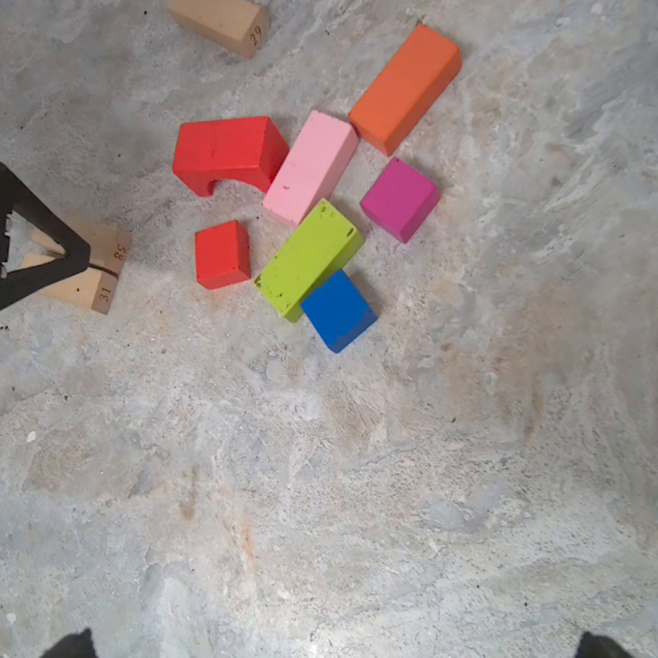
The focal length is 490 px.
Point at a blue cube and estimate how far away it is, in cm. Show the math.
Pixel: (335, 305)
Opposite edges: (318, 287), (357, 336)
Apparent size = sqrt((357 - 318)**2 + (336 - 287)**2) = 63 px
True size ~ 3.3 cm
Depth = focal length * true size / apparent size = 490 * 3.3 / 63 = 25.7 cm
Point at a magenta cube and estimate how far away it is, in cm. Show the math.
Pixel: (402, 197)
Opposite edges: (375, 181), (425, 218)
Apparent size = sqrt((425 - 375)**2 + (218 - 181)**2) = 62 px
True size ~ 3.3 cm
Depth = focal length * true size / apparent size = 490 * 3.3 / 62 = 26.1 cm
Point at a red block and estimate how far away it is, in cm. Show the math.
Pixel: (224, 148)
Opposite edges: (173, 161), (287, 152)
Apparent size = sqrt((287 - 173)**2 + (161 - 152)**2) = 114 px
True size ~ 7.0 cm
Depth = focal length * true size / apparent size = 490 * 7.0 / 114 = 30.1 cm
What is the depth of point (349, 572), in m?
0.253
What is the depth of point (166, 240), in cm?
32.6
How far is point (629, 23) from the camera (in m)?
0.246
